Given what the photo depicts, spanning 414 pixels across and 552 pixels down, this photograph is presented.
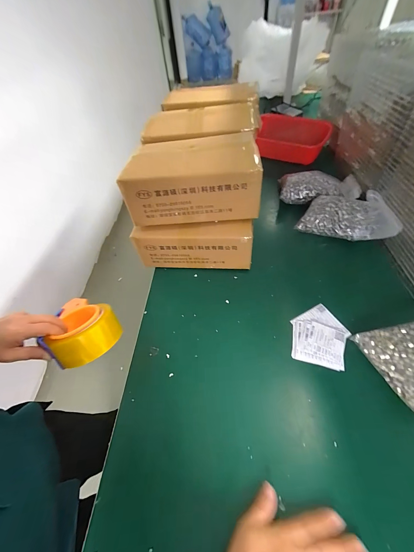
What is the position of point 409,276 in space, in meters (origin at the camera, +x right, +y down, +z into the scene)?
(0.422, 0.000, 0.480)

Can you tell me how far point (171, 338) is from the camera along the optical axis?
46.5cm

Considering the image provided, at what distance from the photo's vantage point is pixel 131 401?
40.0cm

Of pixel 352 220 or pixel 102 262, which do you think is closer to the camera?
pixel 352 220

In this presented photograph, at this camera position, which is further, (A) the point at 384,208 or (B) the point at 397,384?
(A) the point at 384,208

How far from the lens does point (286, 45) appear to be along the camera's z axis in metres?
1.209

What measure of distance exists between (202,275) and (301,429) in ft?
1.148

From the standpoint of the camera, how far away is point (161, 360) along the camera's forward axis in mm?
436

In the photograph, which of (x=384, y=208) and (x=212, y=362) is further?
(x=384, y=208)

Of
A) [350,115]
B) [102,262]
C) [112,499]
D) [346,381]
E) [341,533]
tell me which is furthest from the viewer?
[102,262]

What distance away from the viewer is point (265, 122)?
37.44 inches

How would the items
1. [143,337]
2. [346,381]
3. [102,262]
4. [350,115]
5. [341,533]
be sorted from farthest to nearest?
[102,262] > [350,115] > [143,337] > [346,381] > [341,533]

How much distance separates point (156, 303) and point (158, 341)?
90 mm

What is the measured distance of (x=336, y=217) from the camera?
1.833ft

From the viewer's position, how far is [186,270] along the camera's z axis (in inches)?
22.52

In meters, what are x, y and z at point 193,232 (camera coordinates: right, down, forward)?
(-0.028, -0.093, 0.492)

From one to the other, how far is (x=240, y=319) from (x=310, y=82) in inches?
54.57

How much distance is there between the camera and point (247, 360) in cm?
42.4

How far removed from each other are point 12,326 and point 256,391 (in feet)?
1.273

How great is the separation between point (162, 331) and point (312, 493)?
1.106ft

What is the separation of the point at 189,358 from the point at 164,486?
18.2 centimetres

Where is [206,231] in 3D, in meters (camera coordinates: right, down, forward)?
(-0.001, -0.095, 0.491)

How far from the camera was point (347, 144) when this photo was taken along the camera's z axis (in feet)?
2.276
